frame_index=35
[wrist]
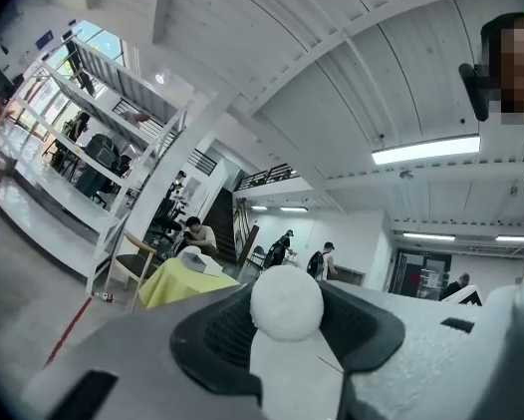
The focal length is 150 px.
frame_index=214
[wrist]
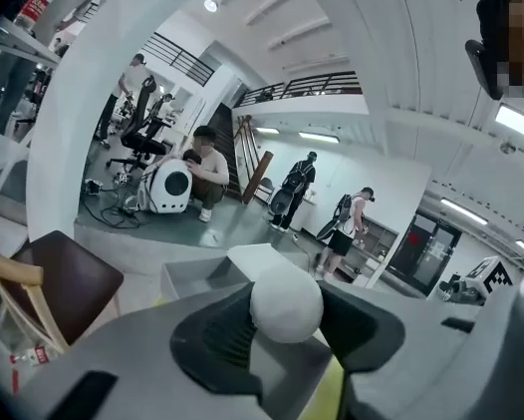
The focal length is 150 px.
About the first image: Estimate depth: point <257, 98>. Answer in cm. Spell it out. one hundred ninety-five centimetres
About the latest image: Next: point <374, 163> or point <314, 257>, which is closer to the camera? point <314, 257>
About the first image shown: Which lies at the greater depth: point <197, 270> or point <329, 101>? point <329, 101>
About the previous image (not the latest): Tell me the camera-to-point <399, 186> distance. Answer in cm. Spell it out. two hundred two centimetres
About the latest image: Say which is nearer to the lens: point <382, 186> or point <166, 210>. point <166, 210>
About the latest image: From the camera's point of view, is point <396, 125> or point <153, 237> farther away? point <396, 125>
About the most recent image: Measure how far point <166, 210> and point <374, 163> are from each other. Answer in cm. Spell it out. three hundred sixty-three centimetres
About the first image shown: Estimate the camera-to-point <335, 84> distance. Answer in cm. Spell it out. one hundred twenty-four centimetres
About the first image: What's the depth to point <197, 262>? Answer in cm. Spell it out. one hundred twenty-three centimetres
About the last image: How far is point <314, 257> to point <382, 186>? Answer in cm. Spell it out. two hundred two centimetres
